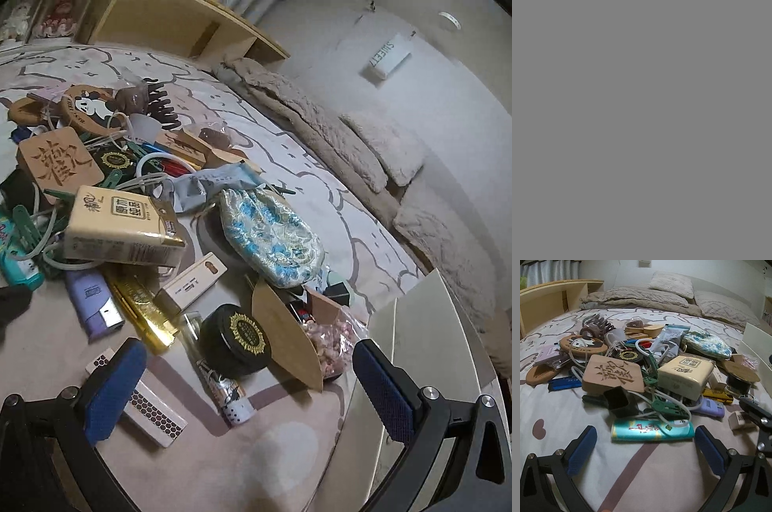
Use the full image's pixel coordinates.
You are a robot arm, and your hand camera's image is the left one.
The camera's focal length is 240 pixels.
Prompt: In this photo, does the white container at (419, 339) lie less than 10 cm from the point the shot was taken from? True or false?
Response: false

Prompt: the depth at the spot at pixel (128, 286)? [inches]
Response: 5.4 in from the camera.

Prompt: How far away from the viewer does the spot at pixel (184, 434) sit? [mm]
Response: Close to 101 mm.

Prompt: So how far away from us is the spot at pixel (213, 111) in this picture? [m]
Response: I'd estimate 0.521 m.

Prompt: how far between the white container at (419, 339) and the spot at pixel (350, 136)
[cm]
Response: About 84.2 cm, straight-line.

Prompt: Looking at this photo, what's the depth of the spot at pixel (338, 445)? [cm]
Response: Depth: 14.0 cm.

